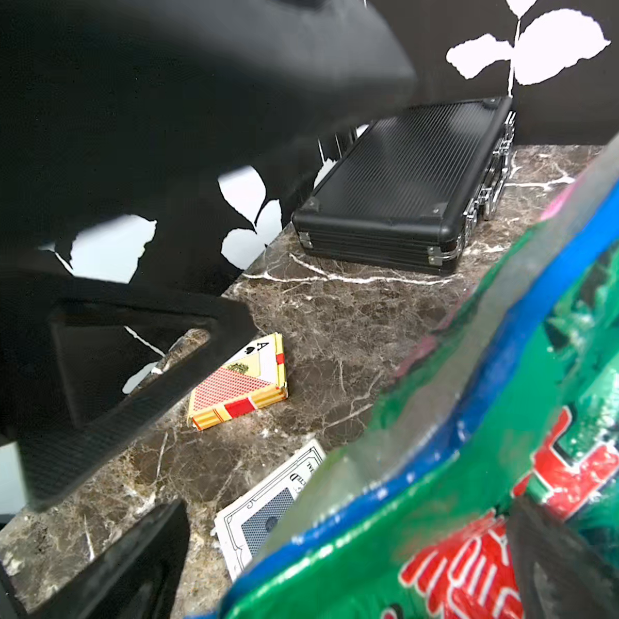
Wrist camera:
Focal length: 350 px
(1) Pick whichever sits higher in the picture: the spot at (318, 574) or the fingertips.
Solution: The fingertips are higher in the picture.
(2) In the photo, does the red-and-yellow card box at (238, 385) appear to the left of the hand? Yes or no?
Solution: yes
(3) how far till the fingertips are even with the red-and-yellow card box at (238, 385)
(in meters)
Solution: 0.209 meters or so.
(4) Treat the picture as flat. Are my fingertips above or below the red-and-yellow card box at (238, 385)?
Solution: The fingertips appear below the red-and-yellow card box at (238, 385) in the picture.
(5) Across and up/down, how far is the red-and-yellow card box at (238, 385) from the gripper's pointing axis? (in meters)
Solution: Move the gripper 0.104 meters left and 0.116 meters down.
